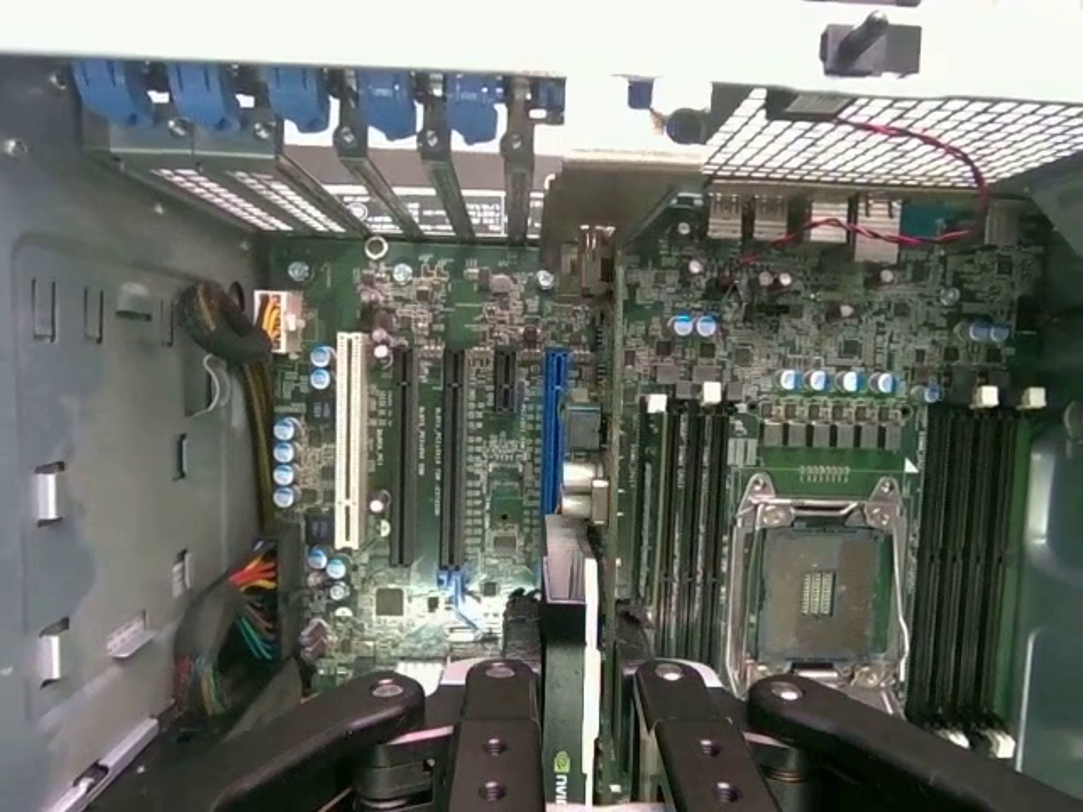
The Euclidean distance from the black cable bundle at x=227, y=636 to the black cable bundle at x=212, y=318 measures 10.6 cm.
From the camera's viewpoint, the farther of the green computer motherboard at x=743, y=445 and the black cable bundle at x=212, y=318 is the green computer motherboard.
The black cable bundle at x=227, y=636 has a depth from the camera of 22.3 cm.
